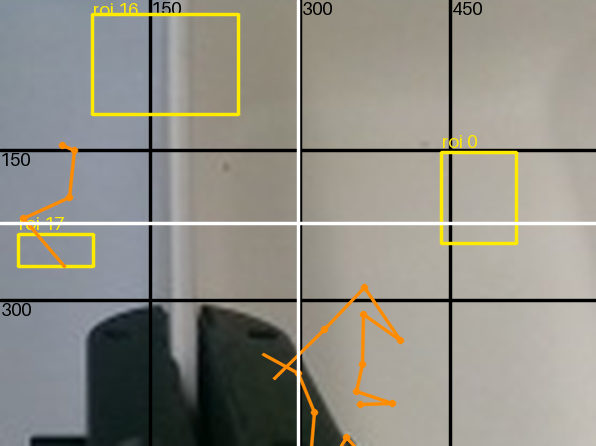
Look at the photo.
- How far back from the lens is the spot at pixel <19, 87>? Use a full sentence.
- The camera is separated from the spot at pixel <19, 87> by 25.3 centimetres.
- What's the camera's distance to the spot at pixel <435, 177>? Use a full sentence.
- Relative to the camera, the spot at pixel <435, 177> sits at a depth of 26.4 centimetres.
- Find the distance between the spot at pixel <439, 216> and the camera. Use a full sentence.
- The z-distance from the camera to the spot at pixel <439, 216> is 26.0 centimetres.
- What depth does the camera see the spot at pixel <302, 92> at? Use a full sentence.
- Judging by eye, the spot at pixel <302, 92> is 26.1 centimetres from the camera.
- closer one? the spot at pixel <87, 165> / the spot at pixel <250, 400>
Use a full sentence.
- Of the spot at pixel <87, 165> and the spot at pixel <250, 400>, the camera is closer to the spot at pixel <250, 400>.
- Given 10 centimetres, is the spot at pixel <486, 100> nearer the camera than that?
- No
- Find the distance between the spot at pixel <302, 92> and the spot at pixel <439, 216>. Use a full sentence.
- Going straight from the spot at pixel <302, 92> to the spot at pixel <439, 216> covers 4.9 centimetres.
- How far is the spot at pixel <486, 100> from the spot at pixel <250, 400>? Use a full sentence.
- The segment joining the spot at pixel <486, 100> and the spot at pixel <250, 400> has a length of 19.9 centimetres.
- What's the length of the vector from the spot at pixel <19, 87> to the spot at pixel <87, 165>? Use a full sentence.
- Taking depth into account, the spot at pixel <19, 87> and the spot at pixel <87, 165> are 3.0 centimetres apart.
